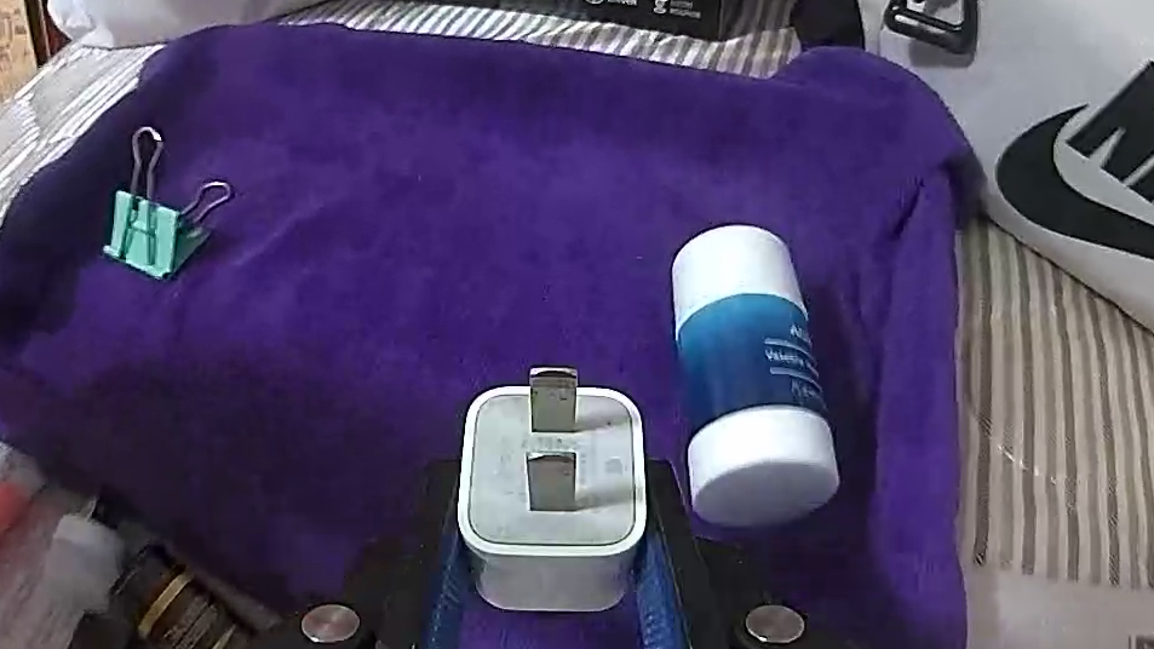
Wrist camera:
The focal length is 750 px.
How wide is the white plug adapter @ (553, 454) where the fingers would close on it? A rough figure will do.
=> 0.03 m
